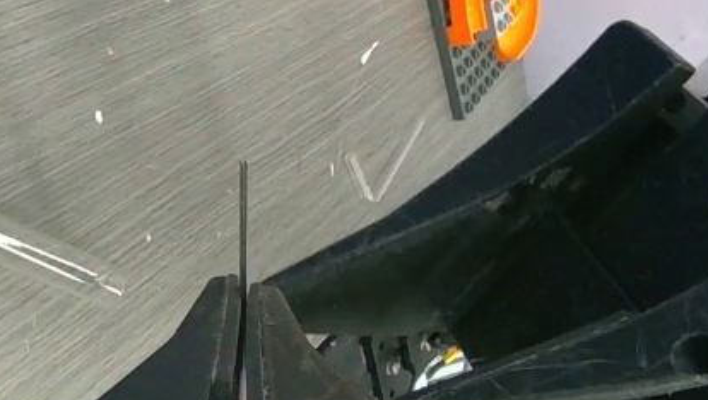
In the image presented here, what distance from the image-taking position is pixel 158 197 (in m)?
0.343

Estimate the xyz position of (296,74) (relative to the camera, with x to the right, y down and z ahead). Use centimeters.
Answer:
(-3.5, -7.4, 43.5)

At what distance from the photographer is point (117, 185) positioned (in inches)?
12.62

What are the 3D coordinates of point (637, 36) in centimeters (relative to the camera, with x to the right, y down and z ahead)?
(6.8, -4.0, 19.2)

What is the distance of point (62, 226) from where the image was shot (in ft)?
0.971

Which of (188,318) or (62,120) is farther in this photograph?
(62,120)

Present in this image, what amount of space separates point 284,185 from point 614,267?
25.9cm

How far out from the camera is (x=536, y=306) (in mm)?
203

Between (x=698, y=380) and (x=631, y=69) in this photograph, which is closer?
(x=698, y=380)

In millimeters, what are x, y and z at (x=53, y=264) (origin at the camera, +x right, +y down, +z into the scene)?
(-125, 27, 293)

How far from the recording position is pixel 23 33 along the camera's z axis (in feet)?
0.908

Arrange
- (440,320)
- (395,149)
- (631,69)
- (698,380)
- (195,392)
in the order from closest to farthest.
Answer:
1. (195,392)
2. (698,380)
3. (631,69)
4. (440,320)
5. (395,149)

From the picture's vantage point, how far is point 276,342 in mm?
104

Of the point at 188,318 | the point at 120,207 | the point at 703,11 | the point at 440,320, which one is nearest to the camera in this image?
the point at 188,318

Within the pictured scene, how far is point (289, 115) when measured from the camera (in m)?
0.430

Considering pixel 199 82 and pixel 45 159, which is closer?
pixel 45 159

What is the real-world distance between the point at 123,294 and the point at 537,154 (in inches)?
8.31

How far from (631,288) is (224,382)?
0.127 m

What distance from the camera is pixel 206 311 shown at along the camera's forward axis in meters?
0.118

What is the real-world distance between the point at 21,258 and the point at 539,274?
0.642 feet

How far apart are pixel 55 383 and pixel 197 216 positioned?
10.9 cm

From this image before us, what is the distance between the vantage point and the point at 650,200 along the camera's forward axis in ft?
0.619

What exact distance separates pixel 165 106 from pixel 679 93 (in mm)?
230
